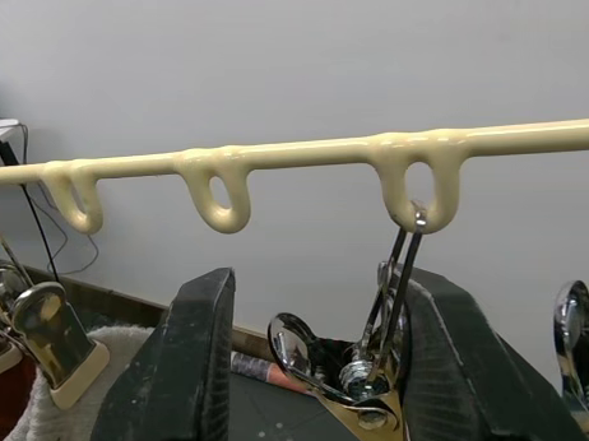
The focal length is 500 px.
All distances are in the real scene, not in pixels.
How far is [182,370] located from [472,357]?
0.04 m

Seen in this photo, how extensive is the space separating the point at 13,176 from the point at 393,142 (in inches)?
3.53

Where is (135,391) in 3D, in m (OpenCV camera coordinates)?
(-0.021, 0.023, 0.064)

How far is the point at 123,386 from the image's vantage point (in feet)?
0.22

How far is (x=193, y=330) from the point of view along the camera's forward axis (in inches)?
2.86

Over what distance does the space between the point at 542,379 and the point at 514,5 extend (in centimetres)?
65.8

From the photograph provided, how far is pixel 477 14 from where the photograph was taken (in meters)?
0.64

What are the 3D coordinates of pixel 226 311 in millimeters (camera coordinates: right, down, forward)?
(-12, 15, 84)

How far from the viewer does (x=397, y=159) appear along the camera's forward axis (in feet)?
0.30

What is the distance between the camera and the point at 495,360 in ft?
0.23

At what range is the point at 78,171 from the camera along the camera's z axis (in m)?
0.11

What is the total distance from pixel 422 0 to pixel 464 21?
5.9cm

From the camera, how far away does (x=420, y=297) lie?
86 mm

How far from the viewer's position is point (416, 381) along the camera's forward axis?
82mm

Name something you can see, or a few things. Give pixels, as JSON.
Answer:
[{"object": "free metal clip", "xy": [367, 391]}]
